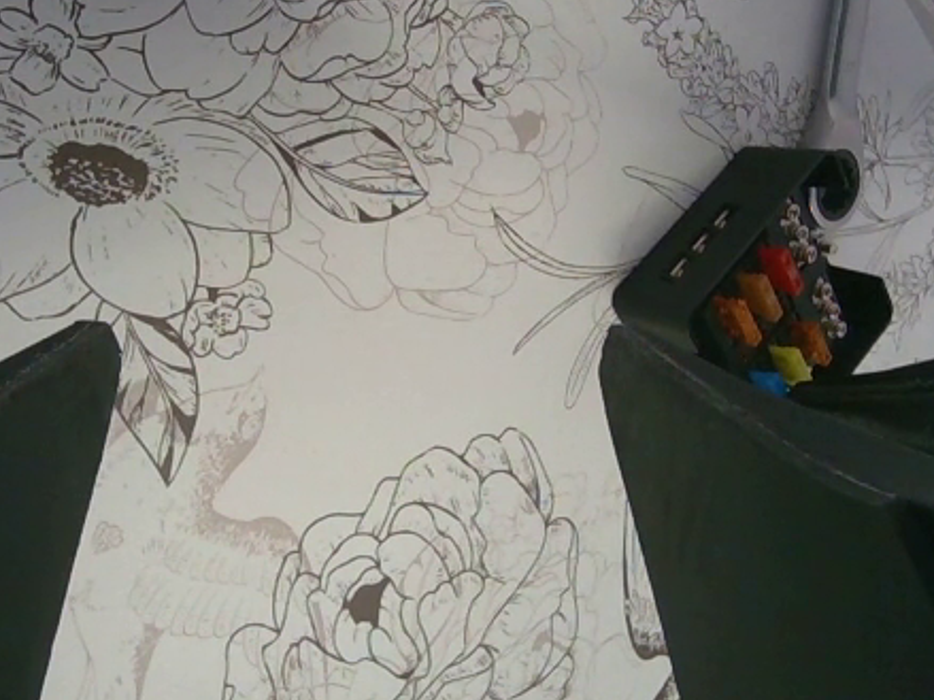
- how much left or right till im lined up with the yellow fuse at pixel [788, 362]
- Roughly 6.0 inches right.
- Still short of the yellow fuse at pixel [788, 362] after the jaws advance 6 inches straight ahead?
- no
